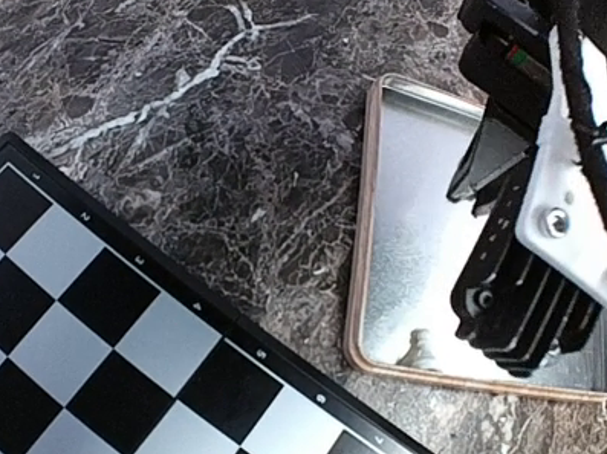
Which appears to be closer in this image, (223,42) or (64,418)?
(64,418)

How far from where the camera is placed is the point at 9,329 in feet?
0.614

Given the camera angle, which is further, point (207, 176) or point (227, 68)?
point (227, 68)

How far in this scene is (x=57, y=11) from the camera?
27.4 centimetres

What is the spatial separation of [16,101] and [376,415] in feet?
0.782

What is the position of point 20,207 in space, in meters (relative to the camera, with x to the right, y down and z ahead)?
(-0.124, -0.009, 0.208)

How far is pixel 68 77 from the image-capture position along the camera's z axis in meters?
0.258

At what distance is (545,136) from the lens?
0.378 feet

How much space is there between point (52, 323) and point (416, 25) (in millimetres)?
297

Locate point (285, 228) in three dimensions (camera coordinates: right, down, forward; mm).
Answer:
(-9, 1, 257)

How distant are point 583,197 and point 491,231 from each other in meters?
0.025

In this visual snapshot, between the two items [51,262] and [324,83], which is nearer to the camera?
[51,262]

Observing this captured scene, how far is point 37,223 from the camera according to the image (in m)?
0.208

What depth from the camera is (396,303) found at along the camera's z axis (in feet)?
0.838

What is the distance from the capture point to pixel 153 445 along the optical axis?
187 mm

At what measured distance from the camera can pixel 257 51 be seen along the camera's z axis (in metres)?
0.297

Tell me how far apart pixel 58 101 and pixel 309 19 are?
0.164m
